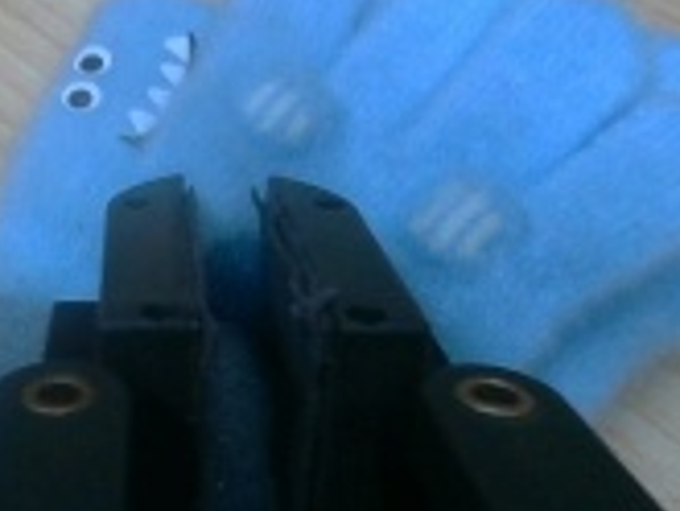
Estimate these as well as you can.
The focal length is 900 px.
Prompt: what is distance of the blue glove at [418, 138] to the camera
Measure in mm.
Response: Estimated at 105 millimeters.

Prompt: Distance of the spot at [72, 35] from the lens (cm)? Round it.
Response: 14 centimeters, roughly.

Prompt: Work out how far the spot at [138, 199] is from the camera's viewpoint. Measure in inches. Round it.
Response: The spot at [138, 199] sits about 4 inches away.

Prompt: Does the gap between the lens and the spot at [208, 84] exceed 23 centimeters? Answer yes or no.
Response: No.

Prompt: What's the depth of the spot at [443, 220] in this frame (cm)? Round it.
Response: Depth: 10 centimeters.

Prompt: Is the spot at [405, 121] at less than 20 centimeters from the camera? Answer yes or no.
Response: Yes.

